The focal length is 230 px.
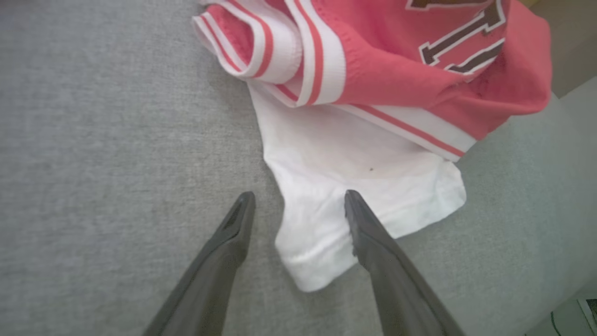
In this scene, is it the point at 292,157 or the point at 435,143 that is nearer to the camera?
the point at 292,157

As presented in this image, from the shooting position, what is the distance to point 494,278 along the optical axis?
6.10 inches

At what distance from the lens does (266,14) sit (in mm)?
95

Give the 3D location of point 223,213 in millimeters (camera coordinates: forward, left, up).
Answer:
(96, 31, -15)

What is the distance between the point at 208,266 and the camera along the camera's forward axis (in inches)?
2.60

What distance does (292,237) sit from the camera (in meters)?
0.10

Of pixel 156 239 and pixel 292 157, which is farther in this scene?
pixel 292 157

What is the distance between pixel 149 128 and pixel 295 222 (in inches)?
2.94

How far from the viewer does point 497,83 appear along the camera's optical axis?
5.36 inches

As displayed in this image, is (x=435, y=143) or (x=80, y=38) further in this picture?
(x=435, y=143)

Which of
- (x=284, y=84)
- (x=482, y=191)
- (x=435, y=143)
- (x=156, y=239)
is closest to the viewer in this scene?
(x=156, y=239)

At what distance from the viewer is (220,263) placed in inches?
2.68

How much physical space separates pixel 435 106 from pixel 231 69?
105 mm

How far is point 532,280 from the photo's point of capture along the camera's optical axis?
178mm

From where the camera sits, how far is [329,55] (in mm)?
91

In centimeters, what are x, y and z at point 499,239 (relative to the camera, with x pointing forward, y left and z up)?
(16.8, -15.5, -4.7)

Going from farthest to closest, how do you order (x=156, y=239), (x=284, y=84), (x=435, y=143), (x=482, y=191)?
(x=482, y=191)
(x=435, y=143)
(x=284, y=84)
(x=156, y=239)

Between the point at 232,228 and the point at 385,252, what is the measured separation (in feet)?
0.17

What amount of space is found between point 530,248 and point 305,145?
220mm

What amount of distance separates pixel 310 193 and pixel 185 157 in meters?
0.06

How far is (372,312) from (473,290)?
0.09 meters

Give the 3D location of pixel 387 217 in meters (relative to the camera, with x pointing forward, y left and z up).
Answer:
(0.119, -0.047, -0.021)

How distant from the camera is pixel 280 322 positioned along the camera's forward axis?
0.301 ft
